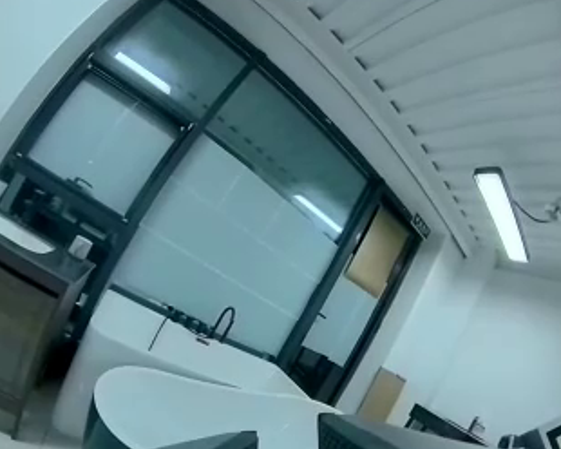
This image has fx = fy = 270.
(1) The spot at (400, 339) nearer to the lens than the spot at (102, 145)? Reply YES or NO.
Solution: NO
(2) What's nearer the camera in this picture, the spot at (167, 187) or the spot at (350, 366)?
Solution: the spot at (167, 187)
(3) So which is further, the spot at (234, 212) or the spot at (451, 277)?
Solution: the spot at (451, 277)
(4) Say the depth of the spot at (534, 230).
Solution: 6.9 ft
